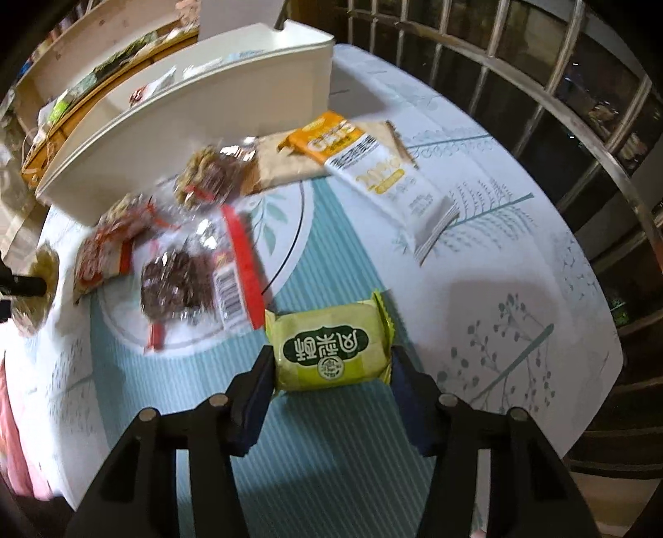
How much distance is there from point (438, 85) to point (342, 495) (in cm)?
62.0

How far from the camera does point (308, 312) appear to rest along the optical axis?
0.119 metres

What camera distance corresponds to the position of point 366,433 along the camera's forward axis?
0.384 feet

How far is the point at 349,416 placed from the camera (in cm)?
12.1

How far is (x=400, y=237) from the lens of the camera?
0.519 ft

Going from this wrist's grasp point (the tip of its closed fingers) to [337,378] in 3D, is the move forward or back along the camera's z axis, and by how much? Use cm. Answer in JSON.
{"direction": "back", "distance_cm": 2.2}

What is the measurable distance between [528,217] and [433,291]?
0.415 ft

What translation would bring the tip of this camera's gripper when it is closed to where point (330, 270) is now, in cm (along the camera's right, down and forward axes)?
(-0.2, -4.5, 2.3)

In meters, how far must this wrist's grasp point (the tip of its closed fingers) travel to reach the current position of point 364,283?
0.045

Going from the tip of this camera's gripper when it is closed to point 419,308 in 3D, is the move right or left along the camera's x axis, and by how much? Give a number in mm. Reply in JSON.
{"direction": "right", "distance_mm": 49}

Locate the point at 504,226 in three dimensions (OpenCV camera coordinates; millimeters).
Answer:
(134, -45, 161)

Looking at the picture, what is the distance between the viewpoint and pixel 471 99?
1.038 feet

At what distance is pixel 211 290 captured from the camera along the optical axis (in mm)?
149

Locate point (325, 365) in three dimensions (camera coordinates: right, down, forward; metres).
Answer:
(-0.003, 0.035, 0.108)

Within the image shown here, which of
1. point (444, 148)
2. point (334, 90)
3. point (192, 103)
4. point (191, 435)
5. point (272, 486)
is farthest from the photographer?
point (334, 90)

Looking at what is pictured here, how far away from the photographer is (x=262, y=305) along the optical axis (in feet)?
0.469

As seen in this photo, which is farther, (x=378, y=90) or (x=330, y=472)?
(x=378, y=90)

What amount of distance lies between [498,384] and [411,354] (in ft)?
0.201

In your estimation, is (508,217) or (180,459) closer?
(180,459)

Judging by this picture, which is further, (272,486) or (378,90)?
(378,90)

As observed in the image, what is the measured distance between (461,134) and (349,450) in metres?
0.290

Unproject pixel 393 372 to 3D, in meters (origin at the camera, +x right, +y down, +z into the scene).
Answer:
(0.027, 0.039, 0.106)

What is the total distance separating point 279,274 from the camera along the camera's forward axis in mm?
152

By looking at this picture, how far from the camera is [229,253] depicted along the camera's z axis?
15.9cm

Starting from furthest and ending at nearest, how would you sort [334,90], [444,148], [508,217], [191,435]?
[334,90], [444,148], [508,217], [191,435]

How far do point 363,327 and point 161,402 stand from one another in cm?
13.5

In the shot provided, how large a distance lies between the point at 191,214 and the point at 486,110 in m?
0.472
